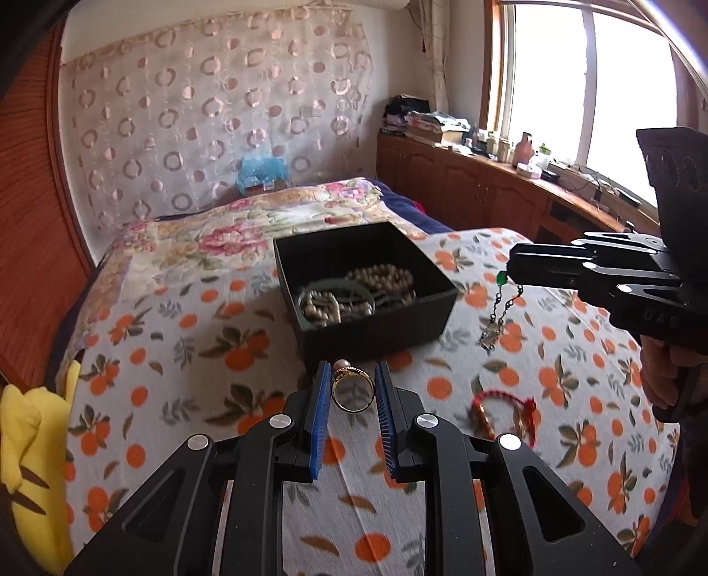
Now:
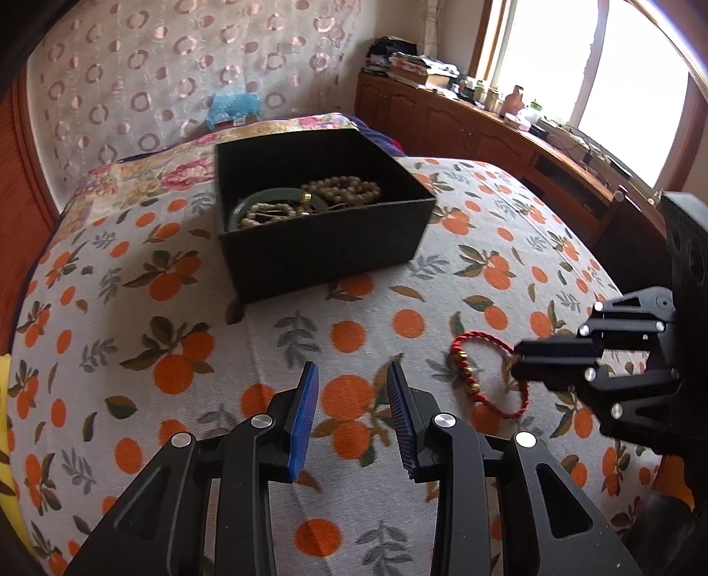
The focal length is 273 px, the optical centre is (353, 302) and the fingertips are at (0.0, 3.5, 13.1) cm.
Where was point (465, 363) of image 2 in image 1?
[483, 415]
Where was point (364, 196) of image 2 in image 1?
[400, 284]
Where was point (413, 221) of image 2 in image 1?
[441, 309]
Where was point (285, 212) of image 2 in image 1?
[338, 301]
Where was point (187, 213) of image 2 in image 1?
[249, 294]
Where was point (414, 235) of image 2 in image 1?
[442, 319]
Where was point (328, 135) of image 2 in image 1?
[367, 229]
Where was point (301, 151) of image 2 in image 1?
[346, 245]
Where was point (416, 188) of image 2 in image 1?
[443, 281]
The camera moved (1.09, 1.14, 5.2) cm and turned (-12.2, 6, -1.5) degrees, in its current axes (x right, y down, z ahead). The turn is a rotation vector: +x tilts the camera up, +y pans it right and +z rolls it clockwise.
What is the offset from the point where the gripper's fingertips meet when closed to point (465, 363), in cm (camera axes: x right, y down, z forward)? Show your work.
In image 1: (483, 415)
Lens distortion: too large to triangulate
Estimated depth ≈ 14.9 cm
Right of the camera ≈ 6.6 cm
Down from the camera ≈ 3.6 cm
Offset = (right, down, depth) - fingertips = (6.6, 3.6, 14.9) - (0.0, 3.5, 13.1) = (6.6, 0.1, 1.8) cm
Between the fingers? no
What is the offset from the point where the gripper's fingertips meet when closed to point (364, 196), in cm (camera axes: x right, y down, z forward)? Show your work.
In image 1: (400, 284)
Lens distortion: too large to triangulate
Estimated depth ≈ 19.3 cm
Right of the camera ≈ 0.8 cm
Down from the camera ≈ -7.9 cm
Offset = (right, down, depth) - fingertips = (0.8, -7.9, 19.3) - (0.0, 3.5, 13.1) = (0.8, -11.4, 6.2) cm
Between the fingers? no
